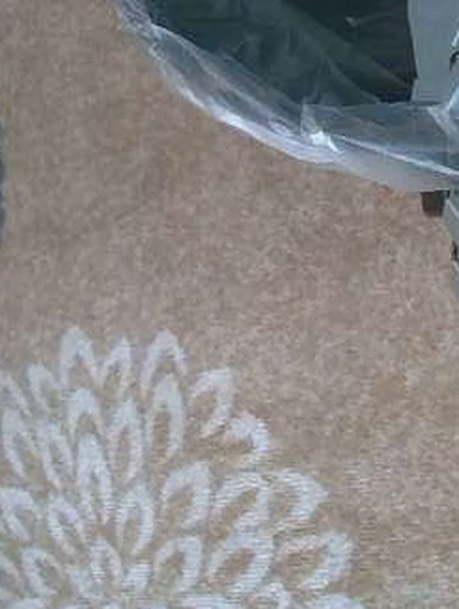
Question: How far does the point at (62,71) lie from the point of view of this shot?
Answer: 63.4 centimeters

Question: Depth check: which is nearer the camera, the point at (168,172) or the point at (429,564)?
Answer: the point at (429,564)

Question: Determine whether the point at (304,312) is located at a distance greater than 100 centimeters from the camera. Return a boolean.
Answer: false

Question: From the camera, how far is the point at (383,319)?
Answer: 47.0 centimeters

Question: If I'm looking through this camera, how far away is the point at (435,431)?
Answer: 45.3 centimeters

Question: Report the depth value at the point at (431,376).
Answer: 45.3 centimeters

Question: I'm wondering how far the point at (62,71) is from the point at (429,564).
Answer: 48.2 centimeters

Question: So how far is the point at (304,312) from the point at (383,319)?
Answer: 5.7 centimeters

